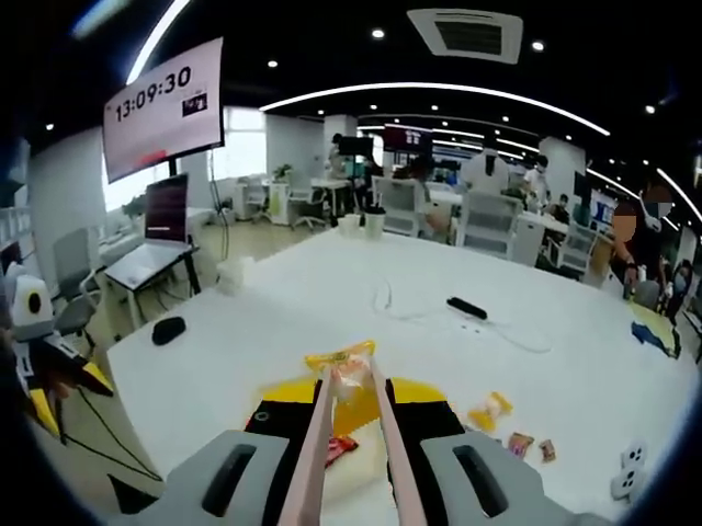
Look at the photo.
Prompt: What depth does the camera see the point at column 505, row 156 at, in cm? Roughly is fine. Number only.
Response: 460

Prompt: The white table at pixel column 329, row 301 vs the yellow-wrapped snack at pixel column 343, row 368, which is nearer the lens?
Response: yellow-wrapped snack

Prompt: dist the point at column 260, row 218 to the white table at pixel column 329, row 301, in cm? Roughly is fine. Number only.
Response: 428

